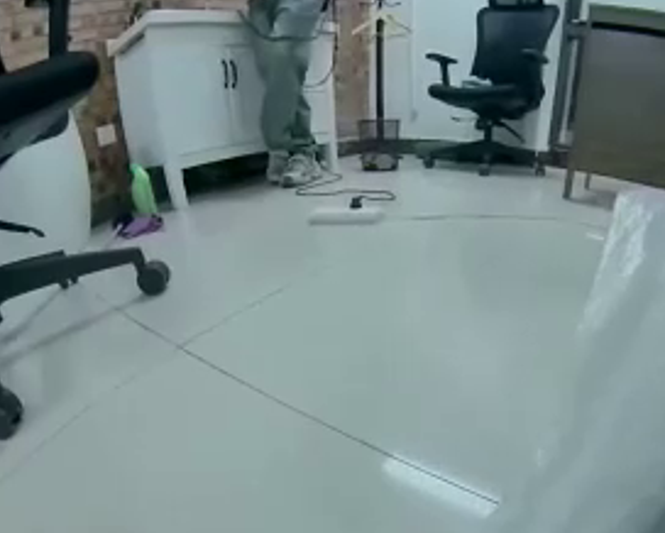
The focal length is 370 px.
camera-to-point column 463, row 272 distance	70.0 centimeters
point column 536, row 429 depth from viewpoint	30.4 centimeters
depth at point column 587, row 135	120.8 centimeters
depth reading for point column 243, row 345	55.9 centimeters
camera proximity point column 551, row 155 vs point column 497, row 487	Point column 497, row 487
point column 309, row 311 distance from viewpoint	62.4 centimeters
